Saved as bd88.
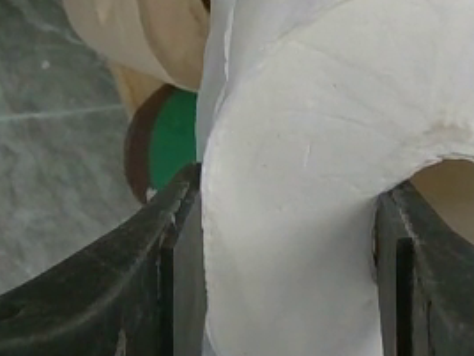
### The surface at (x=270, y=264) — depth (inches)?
5.3 inches

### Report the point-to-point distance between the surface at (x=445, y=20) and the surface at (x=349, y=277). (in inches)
2.1 inches

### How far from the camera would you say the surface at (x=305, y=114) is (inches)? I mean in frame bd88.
4.8 inches

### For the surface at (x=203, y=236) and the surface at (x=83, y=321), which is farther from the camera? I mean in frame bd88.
the surface at (x=203, y=236)

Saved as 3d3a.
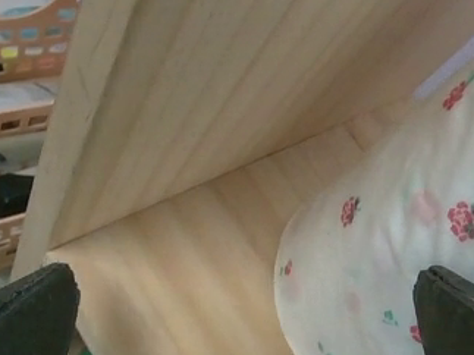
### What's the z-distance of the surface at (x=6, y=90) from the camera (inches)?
18.9 inches

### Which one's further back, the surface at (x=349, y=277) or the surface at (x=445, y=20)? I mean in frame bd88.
the surface at (x=349, y=277)

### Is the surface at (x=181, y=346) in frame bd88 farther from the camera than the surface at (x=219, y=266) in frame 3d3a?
no

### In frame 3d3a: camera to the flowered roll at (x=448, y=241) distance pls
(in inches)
5.4 inches

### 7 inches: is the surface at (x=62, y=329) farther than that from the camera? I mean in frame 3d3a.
no

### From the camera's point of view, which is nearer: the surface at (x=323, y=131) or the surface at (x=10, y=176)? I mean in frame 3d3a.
the surface at (x=323, y=131)

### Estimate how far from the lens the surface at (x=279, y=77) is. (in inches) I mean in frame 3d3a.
6.4 inches

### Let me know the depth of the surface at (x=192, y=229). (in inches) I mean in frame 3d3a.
8.2 inches

